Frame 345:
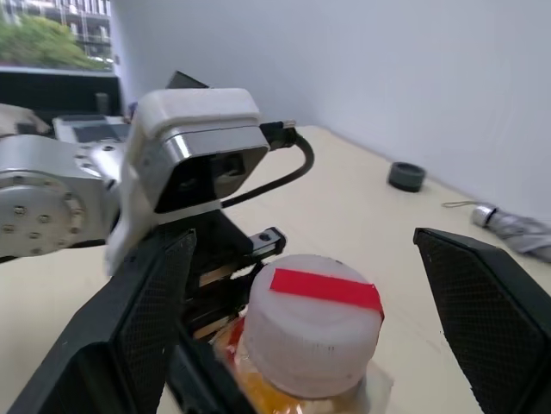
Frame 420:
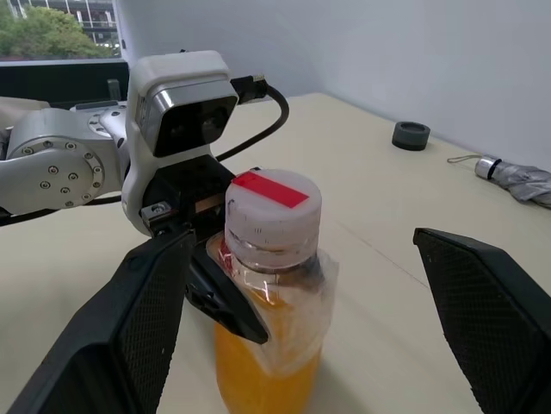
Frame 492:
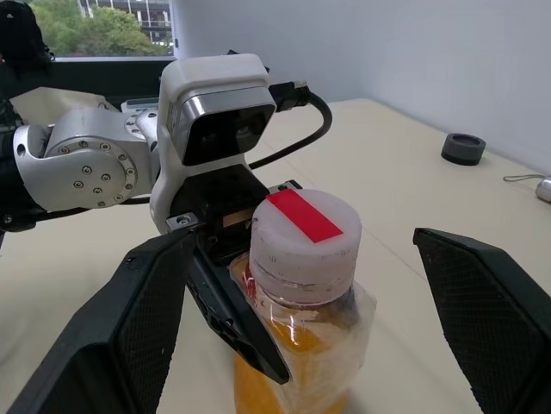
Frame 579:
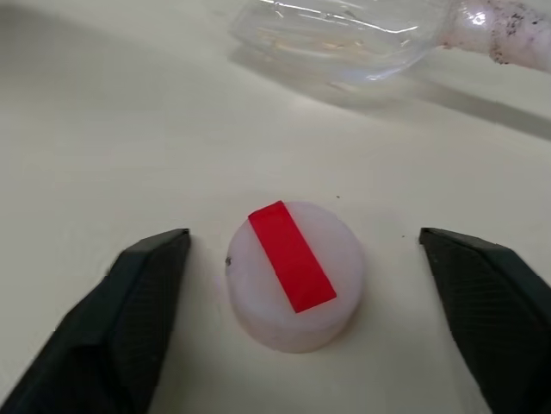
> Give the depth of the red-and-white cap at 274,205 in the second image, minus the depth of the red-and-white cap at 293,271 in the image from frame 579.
4.2cm
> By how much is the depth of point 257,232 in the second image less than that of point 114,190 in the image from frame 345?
5.8cm
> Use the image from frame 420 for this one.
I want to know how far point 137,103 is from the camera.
about 15.0cm
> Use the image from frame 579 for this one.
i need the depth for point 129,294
about 6.3cm
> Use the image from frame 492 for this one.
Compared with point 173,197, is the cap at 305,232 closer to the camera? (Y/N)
Y
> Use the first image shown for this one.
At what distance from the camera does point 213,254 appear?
about 17.0cm
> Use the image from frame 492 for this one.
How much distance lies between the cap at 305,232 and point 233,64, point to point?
about 8.0cm
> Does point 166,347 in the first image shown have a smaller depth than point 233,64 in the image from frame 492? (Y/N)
Y
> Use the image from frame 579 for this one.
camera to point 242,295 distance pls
about 8.2cm
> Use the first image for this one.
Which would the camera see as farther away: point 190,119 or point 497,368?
point 190,119
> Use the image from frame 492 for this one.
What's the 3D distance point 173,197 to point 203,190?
about 2.5cm
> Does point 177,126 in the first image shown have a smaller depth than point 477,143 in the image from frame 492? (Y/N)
Y
